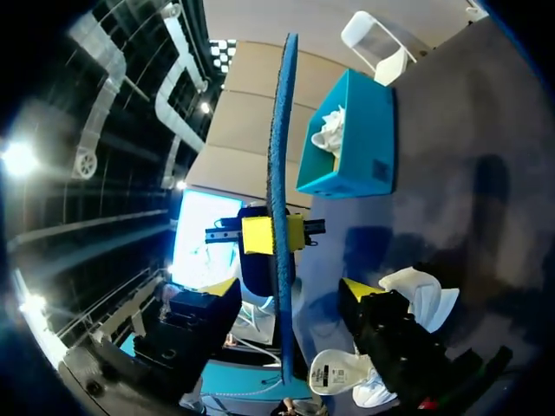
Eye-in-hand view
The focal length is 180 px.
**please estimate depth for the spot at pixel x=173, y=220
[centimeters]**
Roughly 537.4 cm from the viewpoint.

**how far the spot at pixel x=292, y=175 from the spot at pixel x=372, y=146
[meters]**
It's about 1.852 m.

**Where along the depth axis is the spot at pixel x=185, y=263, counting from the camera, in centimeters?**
Estimated at 164.8 cm.

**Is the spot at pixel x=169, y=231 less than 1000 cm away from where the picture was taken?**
Yes.

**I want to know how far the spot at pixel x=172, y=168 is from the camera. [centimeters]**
481.5 cm.

